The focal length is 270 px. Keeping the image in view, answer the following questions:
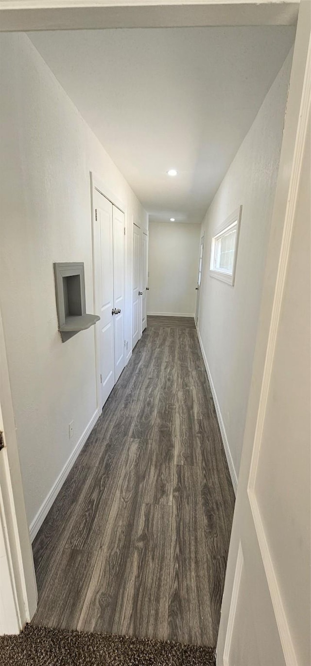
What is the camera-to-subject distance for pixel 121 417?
8.61 feet

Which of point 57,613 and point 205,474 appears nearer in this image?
point 57,613

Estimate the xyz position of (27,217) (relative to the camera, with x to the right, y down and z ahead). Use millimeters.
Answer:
(-595, -541, 1270)

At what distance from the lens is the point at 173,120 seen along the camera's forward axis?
70.7 inches

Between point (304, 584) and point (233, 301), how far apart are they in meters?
1.93

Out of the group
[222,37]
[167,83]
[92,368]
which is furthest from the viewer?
[92,368]

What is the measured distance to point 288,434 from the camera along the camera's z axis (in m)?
0.53

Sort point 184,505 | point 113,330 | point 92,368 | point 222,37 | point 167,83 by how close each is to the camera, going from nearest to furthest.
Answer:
point 222,37 → point 167,83 → point 184,505 → point 92,368 → point 113,330

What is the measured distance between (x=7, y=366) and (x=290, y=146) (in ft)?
3.19

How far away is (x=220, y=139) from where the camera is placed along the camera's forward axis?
2.07 metres

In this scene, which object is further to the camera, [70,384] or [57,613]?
[70,384]

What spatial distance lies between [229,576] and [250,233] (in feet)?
5.63

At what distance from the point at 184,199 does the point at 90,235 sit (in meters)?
2.56

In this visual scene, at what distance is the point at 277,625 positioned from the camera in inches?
19.8

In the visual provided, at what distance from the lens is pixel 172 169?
274 cm

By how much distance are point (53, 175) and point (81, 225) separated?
46 centimetres

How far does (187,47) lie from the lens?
3.86 feet

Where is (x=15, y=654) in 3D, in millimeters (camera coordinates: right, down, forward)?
(-531, 1224, 1034)

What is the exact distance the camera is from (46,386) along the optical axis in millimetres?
1530

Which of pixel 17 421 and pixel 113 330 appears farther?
pixel 113 330

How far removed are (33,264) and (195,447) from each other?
183 centimetres

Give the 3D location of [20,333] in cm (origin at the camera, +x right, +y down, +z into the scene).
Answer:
(-62, 0, 124)

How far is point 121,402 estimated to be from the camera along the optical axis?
2.89 m
